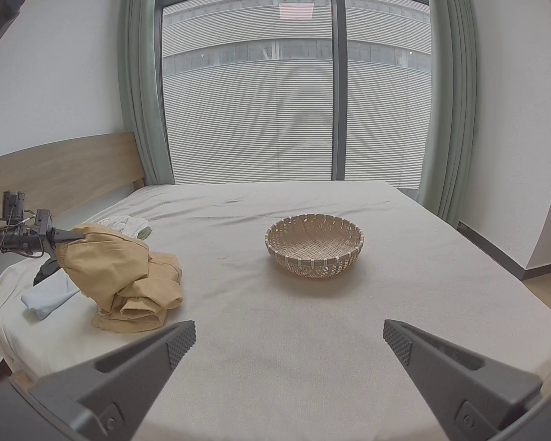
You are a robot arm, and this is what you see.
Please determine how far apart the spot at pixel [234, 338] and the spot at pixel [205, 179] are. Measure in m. I'd say 1.50 m.
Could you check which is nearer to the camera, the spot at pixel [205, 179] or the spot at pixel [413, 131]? Looks like the spot at pixel [413, 131].
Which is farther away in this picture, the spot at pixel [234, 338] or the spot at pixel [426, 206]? The spot at pixel [426, 206], I'd say.
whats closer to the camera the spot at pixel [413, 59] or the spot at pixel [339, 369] The spot at pixel [339, 369], by the look of it.
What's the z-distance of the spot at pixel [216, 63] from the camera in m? Approximately 1.31 m.
